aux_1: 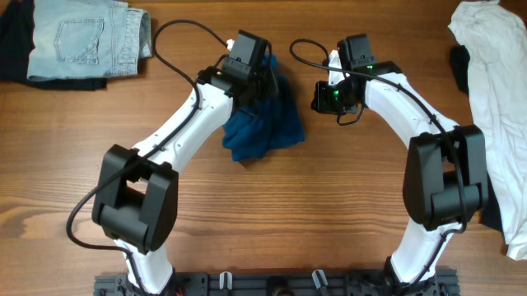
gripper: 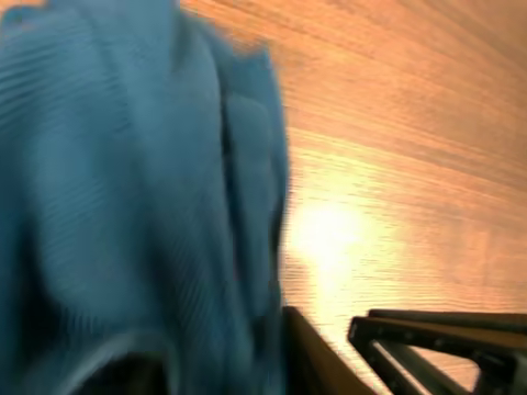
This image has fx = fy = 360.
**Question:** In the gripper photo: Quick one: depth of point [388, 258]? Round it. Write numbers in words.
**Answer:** twenty-nine centimetres

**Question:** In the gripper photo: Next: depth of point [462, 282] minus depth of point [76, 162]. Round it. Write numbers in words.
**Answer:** nineteen centimetres

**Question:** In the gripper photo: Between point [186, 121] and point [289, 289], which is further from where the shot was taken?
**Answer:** point [289, 289]

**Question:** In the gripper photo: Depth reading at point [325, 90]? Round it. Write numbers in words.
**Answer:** twenty-five centimetres

